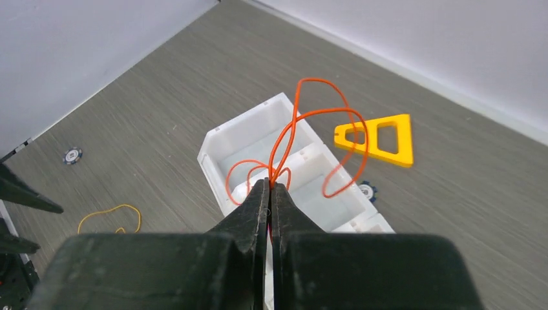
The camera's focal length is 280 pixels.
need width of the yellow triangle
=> 6.9 centimeters.
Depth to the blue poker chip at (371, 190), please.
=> 44.0 centimeters.
